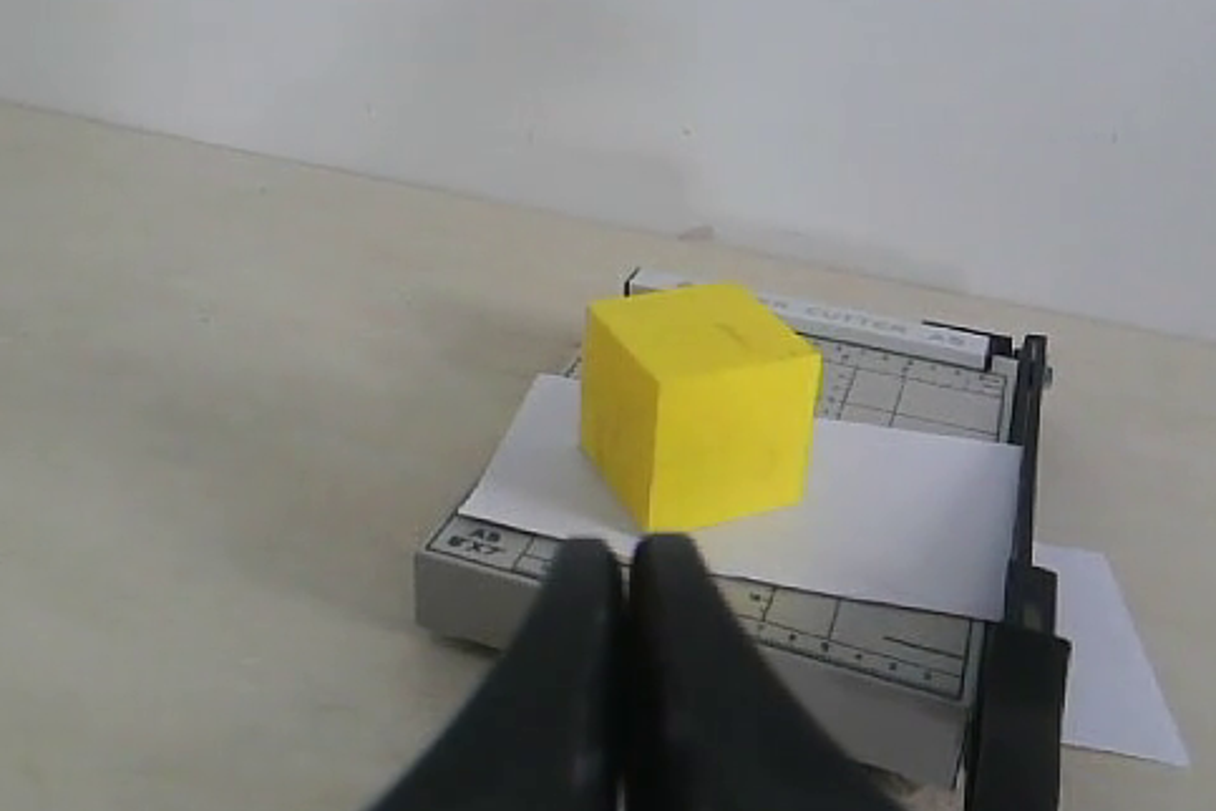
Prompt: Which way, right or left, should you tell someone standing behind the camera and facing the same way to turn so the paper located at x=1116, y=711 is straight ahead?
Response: right

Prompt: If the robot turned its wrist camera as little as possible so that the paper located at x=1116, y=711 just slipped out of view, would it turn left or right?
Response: left

